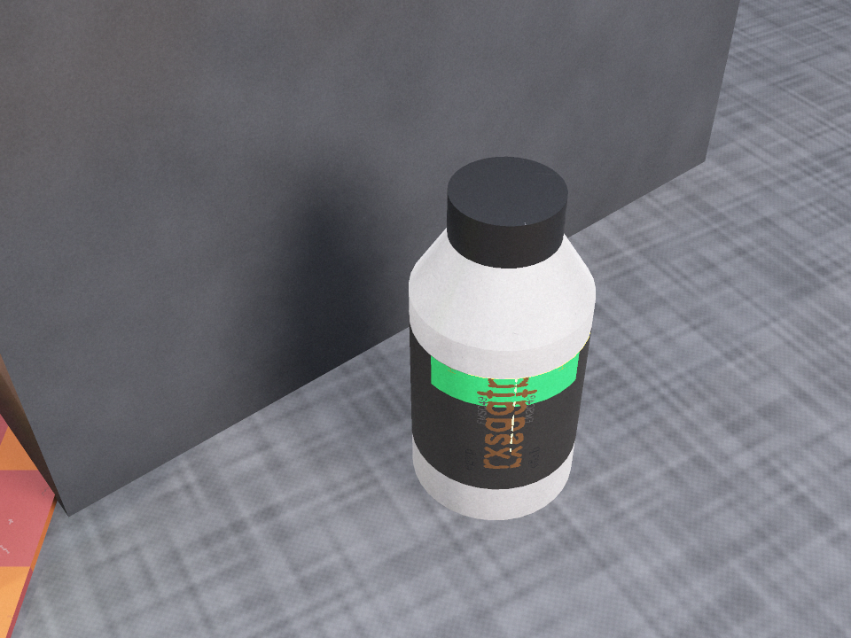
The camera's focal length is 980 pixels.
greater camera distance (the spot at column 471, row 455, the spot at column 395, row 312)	The spot at column 395, row 312.
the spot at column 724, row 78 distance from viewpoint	0.491 m.
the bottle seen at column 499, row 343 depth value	0.247 m.
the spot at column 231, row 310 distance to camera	0.296 m.
